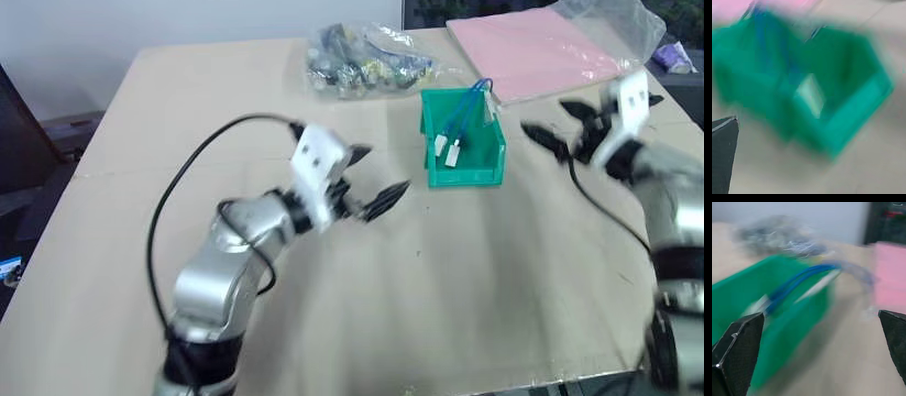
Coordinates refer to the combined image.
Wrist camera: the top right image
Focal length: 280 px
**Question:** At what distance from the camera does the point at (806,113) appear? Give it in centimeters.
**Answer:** ~23.9cm

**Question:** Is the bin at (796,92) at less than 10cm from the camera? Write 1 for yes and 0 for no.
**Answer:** 0

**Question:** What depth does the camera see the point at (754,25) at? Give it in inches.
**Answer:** ~13.1in

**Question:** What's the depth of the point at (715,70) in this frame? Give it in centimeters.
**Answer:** ~32.7cm

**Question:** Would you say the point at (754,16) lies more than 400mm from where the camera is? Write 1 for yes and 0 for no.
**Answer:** 0

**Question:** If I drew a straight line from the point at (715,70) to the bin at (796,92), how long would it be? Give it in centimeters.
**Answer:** ~13.5cm

